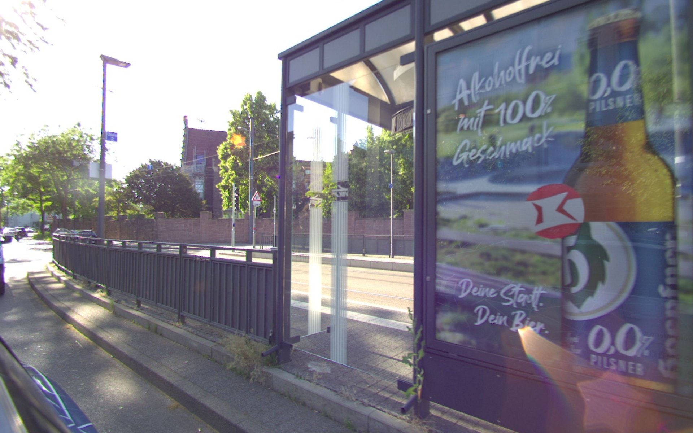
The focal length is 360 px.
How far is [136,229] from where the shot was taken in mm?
35327

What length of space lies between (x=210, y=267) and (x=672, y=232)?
14.6m

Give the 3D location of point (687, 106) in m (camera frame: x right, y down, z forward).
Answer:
(1.43, -0.43, 1.49)

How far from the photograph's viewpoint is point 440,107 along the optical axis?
215 cm

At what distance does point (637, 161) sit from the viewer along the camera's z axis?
1.59 meters

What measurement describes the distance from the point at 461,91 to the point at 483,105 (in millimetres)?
170

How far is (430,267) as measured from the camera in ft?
39.7

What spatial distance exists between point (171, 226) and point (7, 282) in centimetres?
2268

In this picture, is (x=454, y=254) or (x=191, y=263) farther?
(x=191, y=263)

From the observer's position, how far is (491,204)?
203 centimetres

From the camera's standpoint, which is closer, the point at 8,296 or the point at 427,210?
the point at 427,210

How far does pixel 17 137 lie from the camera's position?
36.5 metres

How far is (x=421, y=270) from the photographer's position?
40.0 feet

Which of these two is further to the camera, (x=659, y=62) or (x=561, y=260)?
(x=561, y=260)

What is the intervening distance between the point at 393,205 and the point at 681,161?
14.4 metres

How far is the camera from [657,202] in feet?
5.05

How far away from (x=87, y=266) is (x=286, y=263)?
954cm

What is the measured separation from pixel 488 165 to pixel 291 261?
15.2m

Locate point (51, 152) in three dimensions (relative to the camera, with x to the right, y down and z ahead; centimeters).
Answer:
(-2816, -591, 3505)

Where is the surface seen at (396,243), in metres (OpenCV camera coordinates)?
(2.40, 1.21, 15.71)

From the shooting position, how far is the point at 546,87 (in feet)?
6.05

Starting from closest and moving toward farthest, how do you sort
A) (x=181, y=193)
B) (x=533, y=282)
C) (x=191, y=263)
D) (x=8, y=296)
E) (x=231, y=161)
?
(x=8, y=296), (x=533, y=282), (x=191, y=263), (x=231, y=161), (x=181, y=193)

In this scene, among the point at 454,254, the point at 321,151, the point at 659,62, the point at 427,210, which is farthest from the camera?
the point at 454,254
